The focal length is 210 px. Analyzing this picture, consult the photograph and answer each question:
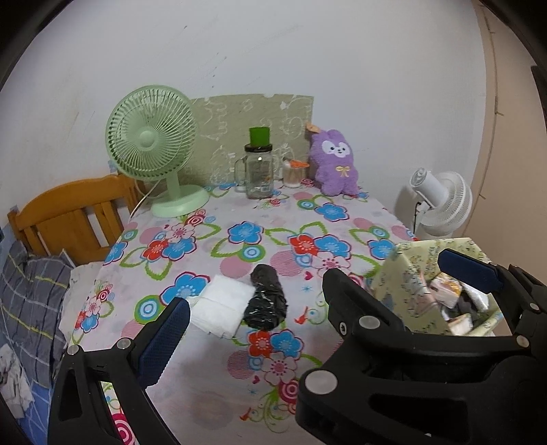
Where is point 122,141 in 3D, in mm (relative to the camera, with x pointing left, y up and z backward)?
(315, 201, -312)

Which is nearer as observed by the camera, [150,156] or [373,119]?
[150,156]

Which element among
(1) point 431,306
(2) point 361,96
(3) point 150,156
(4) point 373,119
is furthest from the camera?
(4) point 373,119

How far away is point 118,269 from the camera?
12.80 inches

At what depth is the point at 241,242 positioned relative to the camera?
1.311 ft

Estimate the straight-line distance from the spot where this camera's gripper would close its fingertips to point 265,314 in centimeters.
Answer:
12.3

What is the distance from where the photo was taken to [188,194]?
0.533 m

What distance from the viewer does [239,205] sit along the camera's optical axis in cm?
52.4

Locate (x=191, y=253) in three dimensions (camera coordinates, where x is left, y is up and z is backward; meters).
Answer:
(0.156, -0.026, -0.372)

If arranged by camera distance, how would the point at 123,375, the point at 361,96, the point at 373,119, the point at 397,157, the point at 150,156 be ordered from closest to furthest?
the point at 123,375 → the point at 150,156 → the point at 361,96 → the point at 373,119 → the point at 397,157

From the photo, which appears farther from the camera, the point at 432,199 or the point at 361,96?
the point at 432,199

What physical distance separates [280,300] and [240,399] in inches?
5.24

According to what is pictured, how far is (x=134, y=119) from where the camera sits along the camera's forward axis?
11.51 inches

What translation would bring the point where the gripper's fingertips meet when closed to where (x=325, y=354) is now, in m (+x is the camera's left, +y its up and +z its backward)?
(-0.060, -0.104, -0.092)

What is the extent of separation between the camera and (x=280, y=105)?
0.538 m

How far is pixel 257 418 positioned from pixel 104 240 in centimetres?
83.7

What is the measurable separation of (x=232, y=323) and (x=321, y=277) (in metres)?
0.160

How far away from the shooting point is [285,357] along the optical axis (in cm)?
22.1

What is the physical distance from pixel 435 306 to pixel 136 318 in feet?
1.242

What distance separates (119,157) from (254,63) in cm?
44.2

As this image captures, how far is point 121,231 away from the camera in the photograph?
2.039 ft

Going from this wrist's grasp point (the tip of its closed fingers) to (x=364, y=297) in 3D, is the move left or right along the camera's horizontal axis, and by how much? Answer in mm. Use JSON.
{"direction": "right", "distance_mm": 33}

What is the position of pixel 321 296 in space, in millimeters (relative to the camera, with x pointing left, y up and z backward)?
(-67, -84, -296)

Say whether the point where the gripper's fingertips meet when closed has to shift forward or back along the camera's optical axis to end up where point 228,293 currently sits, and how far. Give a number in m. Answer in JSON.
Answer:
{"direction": "forward", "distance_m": 0.138}

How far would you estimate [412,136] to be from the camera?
0.649m

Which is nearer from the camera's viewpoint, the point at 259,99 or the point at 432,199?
the point at 259,99

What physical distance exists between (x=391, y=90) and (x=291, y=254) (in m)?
0.705
